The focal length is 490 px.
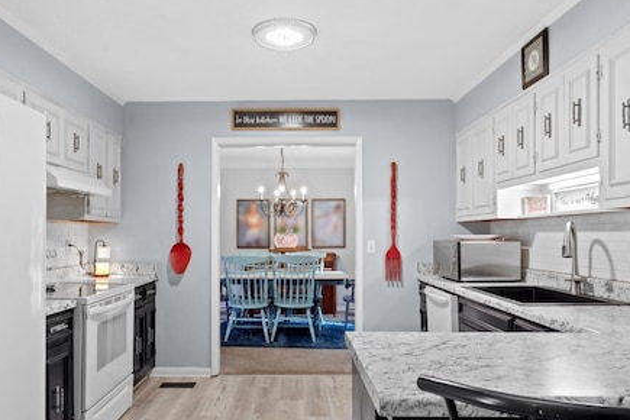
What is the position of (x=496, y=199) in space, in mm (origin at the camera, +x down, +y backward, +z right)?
(-73, -3503, 1245)

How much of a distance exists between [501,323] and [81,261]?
3.20m

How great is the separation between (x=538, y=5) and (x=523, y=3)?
0.27ft

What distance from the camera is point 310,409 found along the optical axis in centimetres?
339

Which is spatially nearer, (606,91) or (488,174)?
(606,91)

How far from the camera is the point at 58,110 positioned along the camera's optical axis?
3.12 m

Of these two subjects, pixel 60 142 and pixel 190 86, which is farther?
pixel 190 86

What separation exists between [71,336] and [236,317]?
135 inches

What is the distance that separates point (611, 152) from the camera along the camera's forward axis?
220 centimetres

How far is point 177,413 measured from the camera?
10.7 feet

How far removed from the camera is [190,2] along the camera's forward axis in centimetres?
247

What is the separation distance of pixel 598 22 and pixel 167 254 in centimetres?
341

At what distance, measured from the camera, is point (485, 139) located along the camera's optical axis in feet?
12.1

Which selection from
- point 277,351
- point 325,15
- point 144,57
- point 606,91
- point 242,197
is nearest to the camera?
point 606,91

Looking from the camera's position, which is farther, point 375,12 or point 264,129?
point 264,129

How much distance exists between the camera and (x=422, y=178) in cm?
434

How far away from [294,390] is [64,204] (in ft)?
7.15

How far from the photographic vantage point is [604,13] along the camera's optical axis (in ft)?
7.65

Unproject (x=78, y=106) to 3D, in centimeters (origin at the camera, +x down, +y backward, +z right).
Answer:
(-74, -345, -169)

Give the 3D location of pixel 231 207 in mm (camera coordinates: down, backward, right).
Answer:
(-35, -8204, -1416)

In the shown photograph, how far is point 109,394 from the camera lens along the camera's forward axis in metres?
2.94

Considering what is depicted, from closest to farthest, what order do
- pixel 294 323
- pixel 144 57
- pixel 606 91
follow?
pixel 606 91 → pixel 144 57 → pixel 294 323

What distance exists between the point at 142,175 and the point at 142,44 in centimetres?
152
